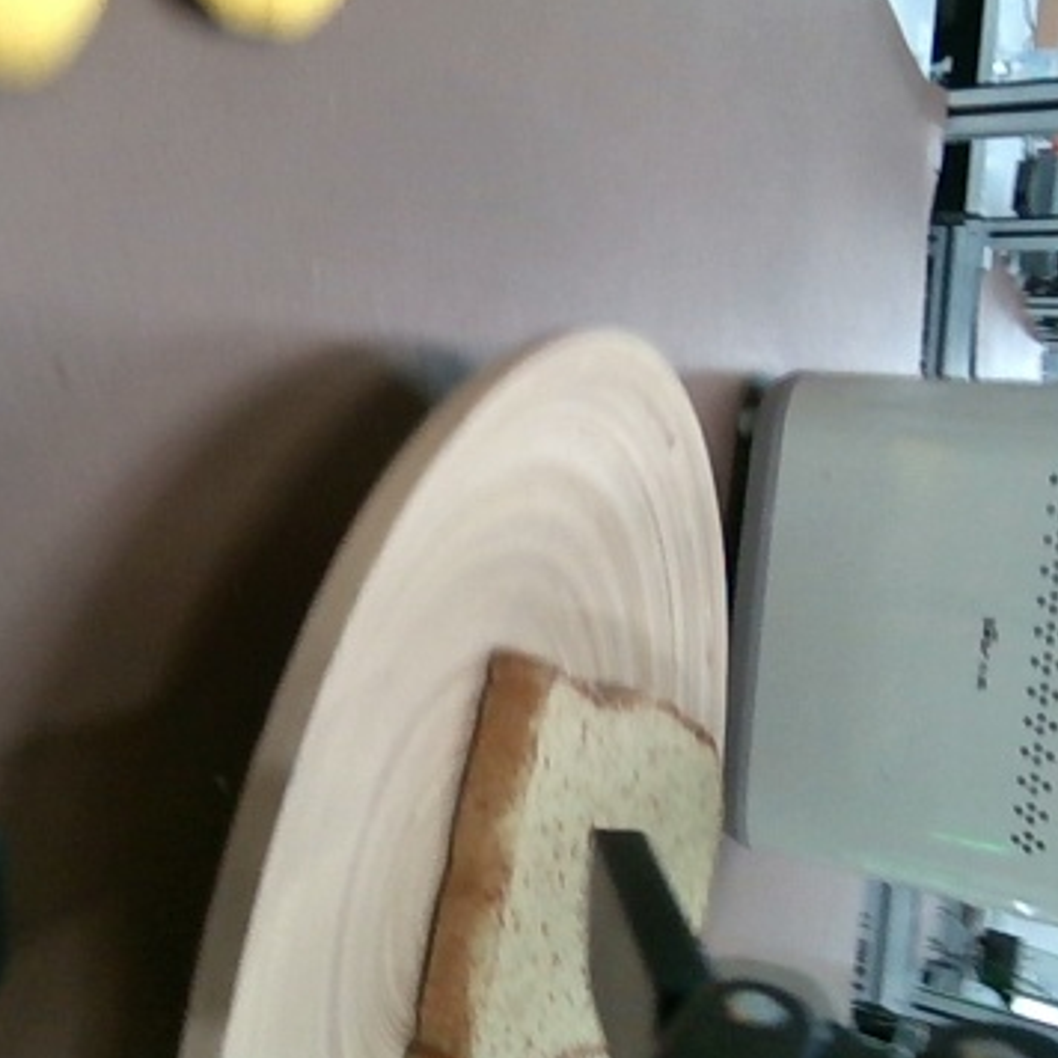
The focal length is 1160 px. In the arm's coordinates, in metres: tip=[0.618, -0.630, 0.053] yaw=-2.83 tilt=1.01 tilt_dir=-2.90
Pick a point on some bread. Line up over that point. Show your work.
Bread: at (572, 756)
Where the gripper would land: (22, 821)
Error right in the image ~ 0.130 m
Error up in the image ~ -0.025 m (measured in the arm's xy plane; from this camera angle, the point appears above the landing spot)
Image right, in the arm's axes = (cos(yaw), sin(yaw)) = (cos(-2.83), sin(-2.83)) = (-0.952, -0.307)
Image up, in the arm's axes = (-sin(yaw), cos(yaw)) = (0.307, -0.952)
Move = error right * image right + error up * image up = 0.130 * (-0.952, -0.307) + (-0.025) * (0.307, -0.952) = (-0.131, -0.016) m
Goal = tip + move = (0.618, -0.630) + (-0.131, -0.016) = (0.487, -0.646) m
Length of the move = sqrt((-0.131)**2 + (-0.016)**2) = 0.132 m
Lined up before the move (within 0.02 m)? 0.132 >= 0.02, so no
